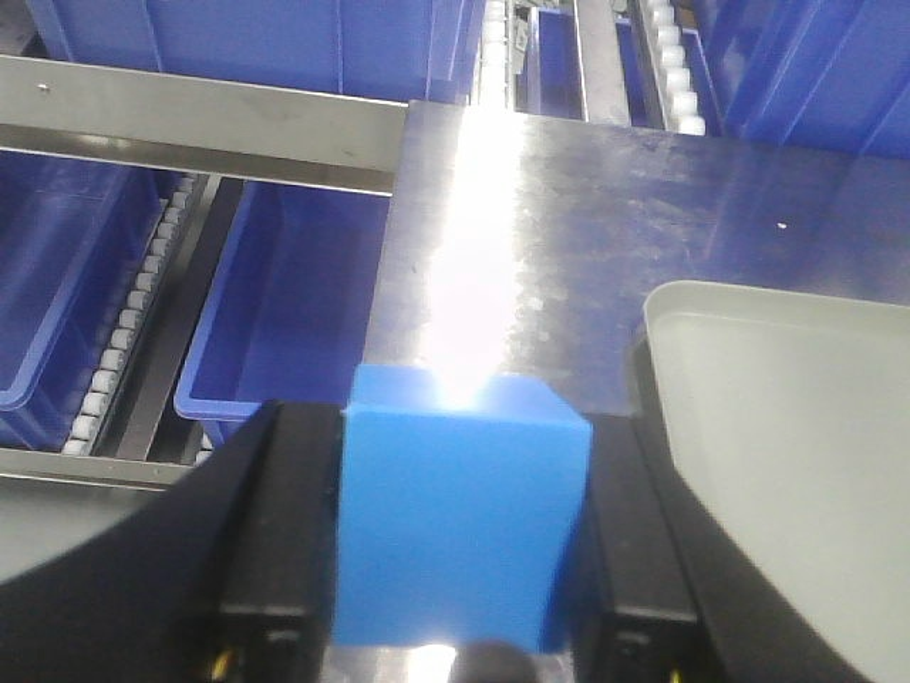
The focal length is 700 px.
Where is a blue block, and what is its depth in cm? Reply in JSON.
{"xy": [464, 511], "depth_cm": 9.6}
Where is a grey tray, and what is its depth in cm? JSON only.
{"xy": [798, 427], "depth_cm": 34.7}
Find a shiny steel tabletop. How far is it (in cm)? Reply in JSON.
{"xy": [568, 228], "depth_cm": 43.2}
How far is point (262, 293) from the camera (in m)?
1.030
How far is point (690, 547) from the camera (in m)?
0.086
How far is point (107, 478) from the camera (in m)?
0.901
